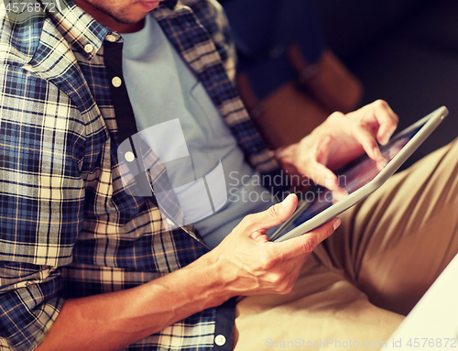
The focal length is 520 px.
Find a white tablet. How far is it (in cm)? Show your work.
Location: (358, 180)
Edges: (272, 240), (446, 112)
Size in pixels = √((446 − 272)² + (240 − 112)²) = 216 px
True size ≈ 22.5 cm
Distance = focal length × true size / size in pixels = 520 × 22.5 / 216 = 54.2 cm
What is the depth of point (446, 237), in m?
0.598
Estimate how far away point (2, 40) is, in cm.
50.8
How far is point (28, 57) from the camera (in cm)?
51.3
